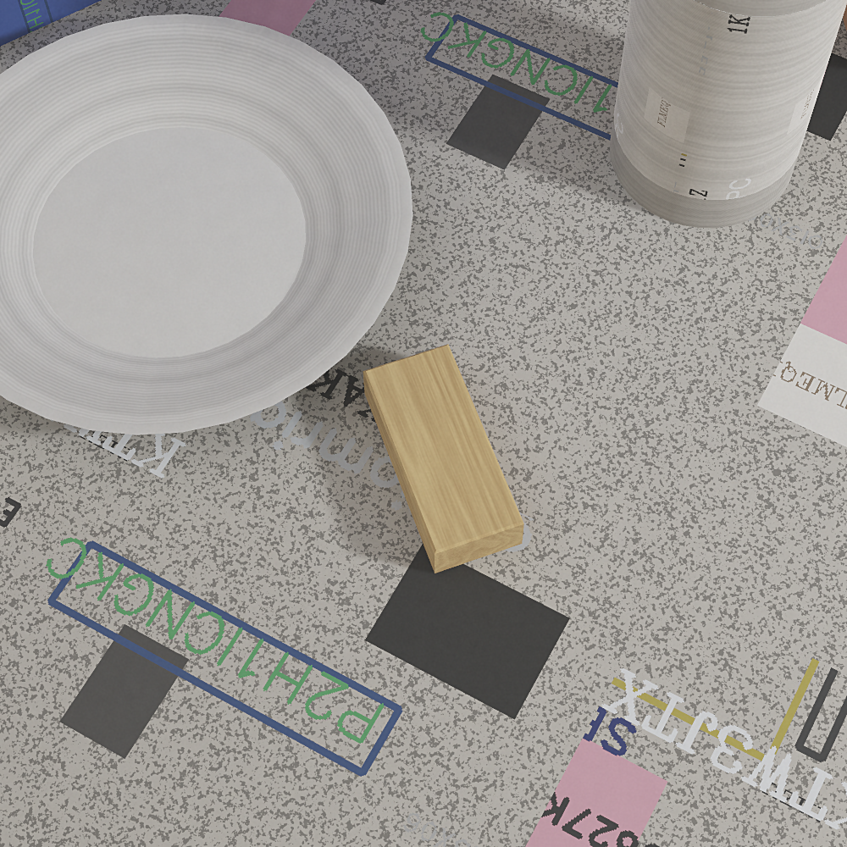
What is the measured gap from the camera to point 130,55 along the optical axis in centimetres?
52.2

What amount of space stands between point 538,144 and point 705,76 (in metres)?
0.085

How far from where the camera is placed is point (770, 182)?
0.496 metres

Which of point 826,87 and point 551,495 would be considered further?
point 826,87

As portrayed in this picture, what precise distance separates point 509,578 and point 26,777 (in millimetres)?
137

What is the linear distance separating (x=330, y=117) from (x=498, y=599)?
0.158m

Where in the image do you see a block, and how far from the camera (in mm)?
[443, 458], 459 mm

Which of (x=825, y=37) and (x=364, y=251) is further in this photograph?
(x=364, y=251)

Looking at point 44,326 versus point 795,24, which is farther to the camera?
point 44,326

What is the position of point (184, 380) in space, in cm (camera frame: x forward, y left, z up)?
(47.6, 6.7, 1.2)

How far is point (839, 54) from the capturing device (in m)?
0.538

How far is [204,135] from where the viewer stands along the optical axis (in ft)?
1.711

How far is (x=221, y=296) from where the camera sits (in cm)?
49.5

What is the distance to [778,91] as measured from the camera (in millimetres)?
453

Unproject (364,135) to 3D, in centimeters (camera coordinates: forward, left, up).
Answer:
(50.6, 1.8, 8.6)

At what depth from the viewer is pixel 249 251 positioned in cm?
50.2

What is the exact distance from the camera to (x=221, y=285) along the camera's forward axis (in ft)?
1.631

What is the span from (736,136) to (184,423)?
171 millimetres
